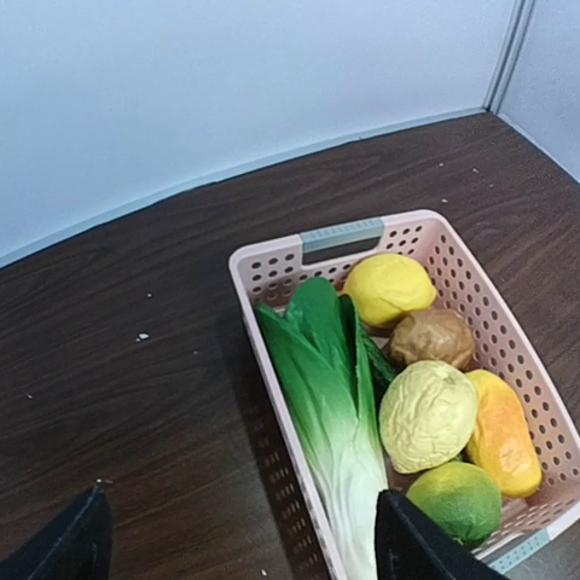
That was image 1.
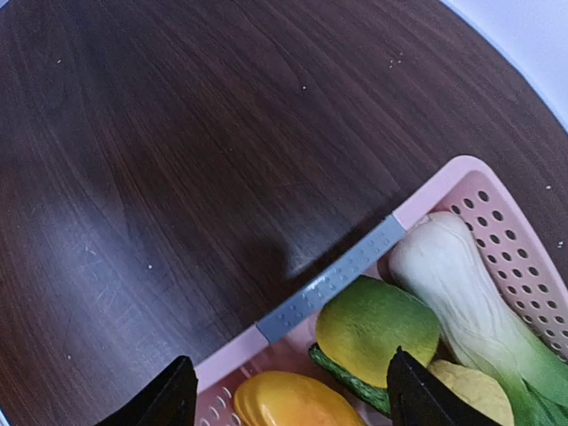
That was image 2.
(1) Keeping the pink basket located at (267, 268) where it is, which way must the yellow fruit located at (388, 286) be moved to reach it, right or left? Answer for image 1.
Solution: Left.
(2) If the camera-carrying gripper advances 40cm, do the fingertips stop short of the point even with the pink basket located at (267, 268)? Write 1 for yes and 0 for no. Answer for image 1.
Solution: 0
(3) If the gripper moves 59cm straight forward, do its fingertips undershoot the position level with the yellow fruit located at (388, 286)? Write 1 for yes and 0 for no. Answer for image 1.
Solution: 0
